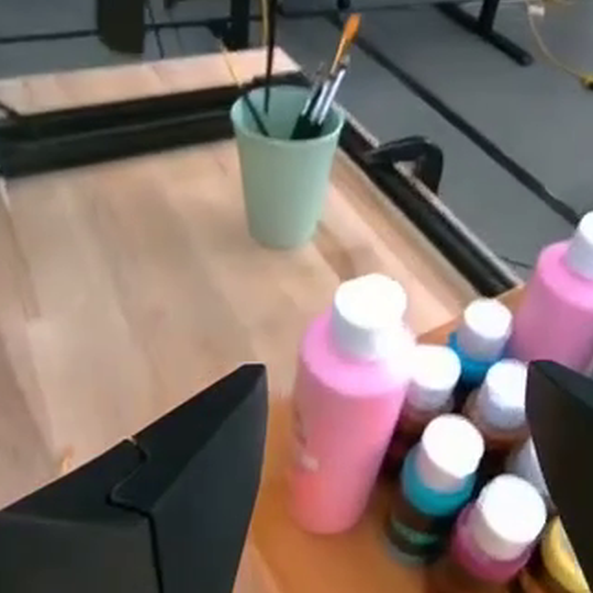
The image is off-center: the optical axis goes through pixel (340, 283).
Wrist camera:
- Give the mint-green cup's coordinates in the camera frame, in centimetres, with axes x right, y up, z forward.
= (-4.7, 8.3, 42.5)
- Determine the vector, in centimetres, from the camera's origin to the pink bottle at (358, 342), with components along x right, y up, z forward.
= (0.3, -2.3, 22.8)
